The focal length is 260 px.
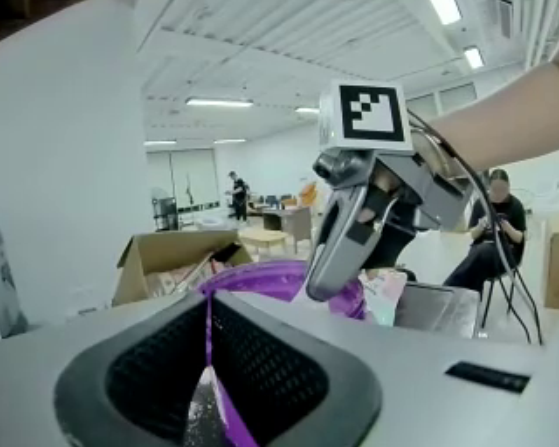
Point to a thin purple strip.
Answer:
(227, 411)

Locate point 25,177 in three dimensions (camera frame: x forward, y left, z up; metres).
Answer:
(0.853, 1.165, 0.153)

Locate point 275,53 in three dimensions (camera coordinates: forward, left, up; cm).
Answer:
(272.3, -3.8, 198.2)

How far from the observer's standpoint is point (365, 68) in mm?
3559

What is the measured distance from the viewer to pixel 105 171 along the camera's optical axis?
1195mm

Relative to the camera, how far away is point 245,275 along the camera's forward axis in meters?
0.34

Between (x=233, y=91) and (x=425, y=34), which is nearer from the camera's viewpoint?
(x=425, y=34)

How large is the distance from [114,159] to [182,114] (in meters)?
2.79

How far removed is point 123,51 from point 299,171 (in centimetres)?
394.8

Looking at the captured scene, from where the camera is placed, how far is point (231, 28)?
2.01 metres

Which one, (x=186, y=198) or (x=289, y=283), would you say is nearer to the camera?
(x=289, y=283)

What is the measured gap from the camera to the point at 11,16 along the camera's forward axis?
556 millimetres

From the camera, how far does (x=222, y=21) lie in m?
1.86

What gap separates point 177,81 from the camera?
288.1 centimetres

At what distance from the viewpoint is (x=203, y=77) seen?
2.94 m

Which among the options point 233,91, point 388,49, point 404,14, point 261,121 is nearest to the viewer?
point 404,14

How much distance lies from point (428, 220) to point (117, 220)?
1.48m

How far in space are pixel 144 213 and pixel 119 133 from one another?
0.51 metres
